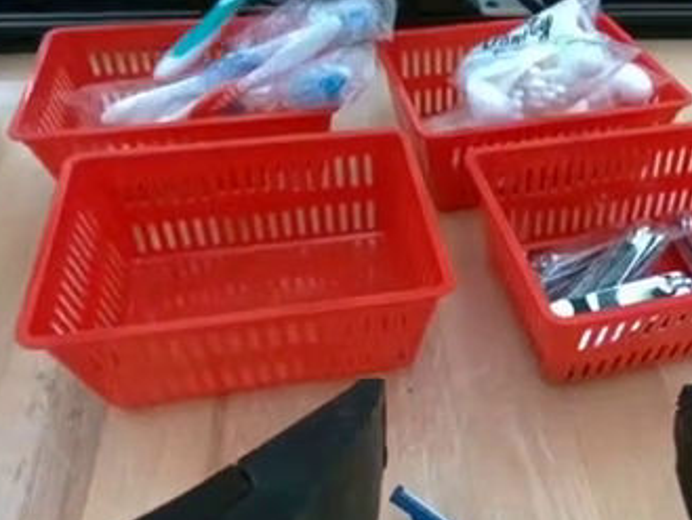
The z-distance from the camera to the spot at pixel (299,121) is 0.341 m.
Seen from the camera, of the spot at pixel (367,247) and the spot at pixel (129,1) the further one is the spot at pixel (129,1).
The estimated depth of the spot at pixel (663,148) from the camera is 0.325 m.
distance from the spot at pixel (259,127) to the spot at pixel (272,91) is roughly 0.019 m
